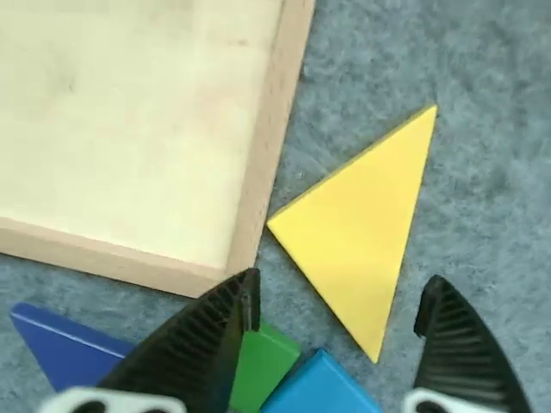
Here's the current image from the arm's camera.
- Give me the range from the camera to the yellow triangle located at (362, 224). A rough figure will do.
- 13 cm
- distance camera the grey carpet located at (481, 78)
A rough figure will do.
- 13 cm
- the depth at the point at (479, 108)? A rough figure will do.
- 13 cm
- Has the point at (48, 278) got more than 6 cm of space between it and the camera?
- Yes
- Compared with the point at (333, 375), is the point at (287, 48) closer to the camera?
- Yes
- Length of the straight line joining the grey carpet located at (481, 78) and the square wooden tray located at (266, 164)? A rough figure will do.
- 8 cm
- Need the farther of the point at (230, 355) and the point at (291, 131) from the camera.
- The point at (291, 131)
- Is the square wooden tray located at (266, 164) in excess of 30 cm from the lens?
- No
